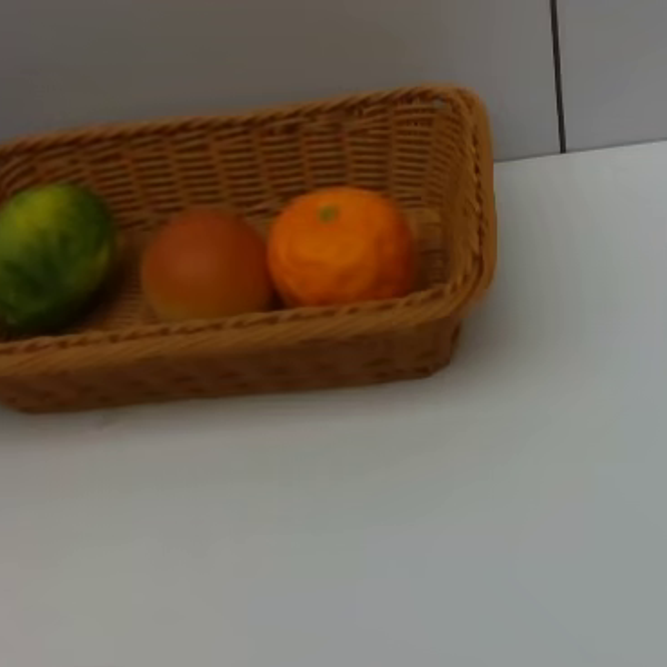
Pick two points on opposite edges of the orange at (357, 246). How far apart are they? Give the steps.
True size ≈ 7.5 cm
Edge pixels: (268, 246), (414, 246)
Apparent size = 414 - 268 = 146 px
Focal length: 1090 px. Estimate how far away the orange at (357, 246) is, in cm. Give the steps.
Distance from the camera = focal length · true size / apparent size = 1090 · 7.5 / 146 = 56.0 cm
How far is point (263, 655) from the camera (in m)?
0.457
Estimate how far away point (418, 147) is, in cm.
64.8
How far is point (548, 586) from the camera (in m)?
0.464
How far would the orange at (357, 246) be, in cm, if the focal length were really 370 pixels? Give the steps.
Distance from the camera = focal length · true size / apparent size = 370 · 7.5 / 146 = 19.0 cm
